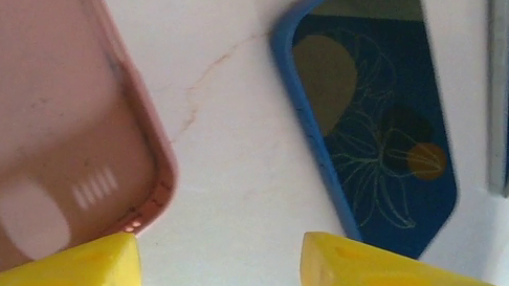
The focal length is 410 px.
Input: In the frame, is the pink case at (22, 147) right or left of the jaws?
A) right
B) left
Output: B) left
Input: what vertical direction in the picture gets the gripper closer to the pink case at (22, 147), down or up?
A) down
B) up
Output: B) up
